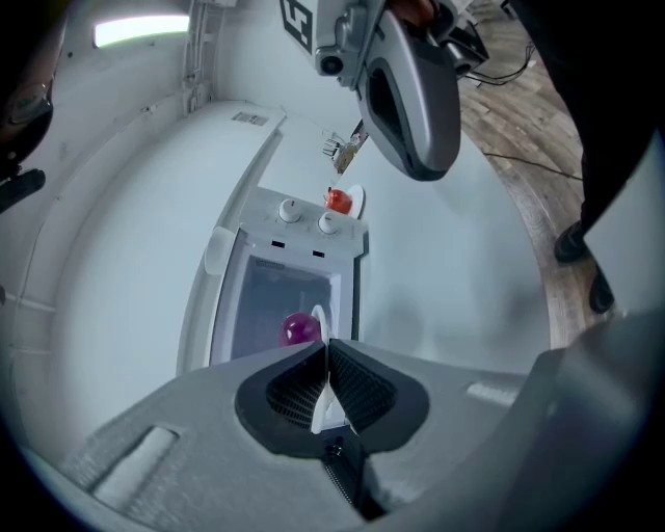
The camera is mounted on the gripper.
From the camera's point of view, is point (x=428, y=376) more than 100 millimeters away? Reply YES or NO.
Answer: NO
Estimate, in the real 3D scene, the distance from point (x=349, y=136) to point (x=370, y=286). No need to be exact.
Answer: 3786 millimeters
Give me the range from the camera to point (x=217, y=290). No need to be exact.
Answer: 1102 millimeters
